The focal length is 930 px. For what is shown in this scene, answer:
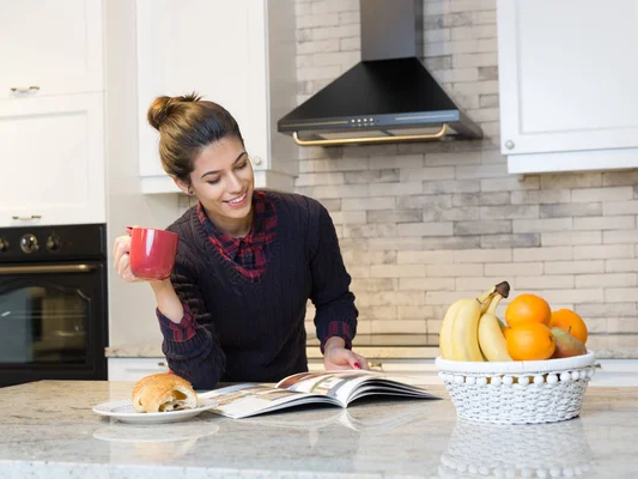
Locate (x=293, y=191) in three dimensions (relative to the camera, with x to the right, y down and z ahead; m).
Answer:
(-0.11, -0.21, 3.95)

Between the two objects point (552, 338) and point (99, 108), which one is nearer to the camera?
point (552, 338)

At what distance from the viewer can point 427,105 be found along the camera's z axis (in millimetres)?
3313

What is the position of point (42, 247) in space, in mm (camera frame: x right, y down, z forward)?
(-1057, 30, 3561)

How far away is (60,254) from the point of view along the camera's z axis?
3.54 metres

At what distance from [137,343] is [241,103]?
101cm

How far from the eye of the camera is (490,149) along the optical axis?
3.71 m

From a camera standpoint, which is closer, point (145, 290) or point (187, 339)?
point (187, 339)

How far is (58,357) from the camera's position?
356cm

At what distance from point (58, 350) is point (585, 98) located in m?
2.17

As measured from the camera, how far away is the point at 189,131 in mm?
2061

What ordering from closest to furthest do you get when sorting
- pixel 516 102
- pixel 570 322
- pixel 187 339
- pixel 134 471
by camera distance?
1. pixel 134 471
2. pixel 570 322
3. pixel 187 339
4. pixel 516 102

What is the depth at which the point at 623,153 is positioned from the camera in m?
3.27

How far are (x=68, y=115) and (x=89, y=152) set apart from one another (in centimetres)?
17

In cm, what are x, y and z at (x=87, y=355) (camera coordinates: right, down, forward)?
(-87, 44, 351)

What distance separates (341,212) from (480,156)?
0.62 meters

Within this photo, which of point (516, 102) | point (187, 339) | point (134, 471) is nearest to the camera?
point (134, 471)

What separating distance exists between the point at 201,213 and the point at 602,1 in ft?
5.99

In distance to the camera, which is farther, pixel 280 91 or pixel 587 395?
pixel 280 91

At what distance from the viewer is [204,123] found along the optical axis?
205 cm

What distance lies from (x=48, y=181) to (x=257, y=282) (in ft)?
5.44

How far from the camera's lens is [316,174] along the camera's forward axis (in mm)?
3922

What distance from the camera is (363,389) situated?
5.42ft
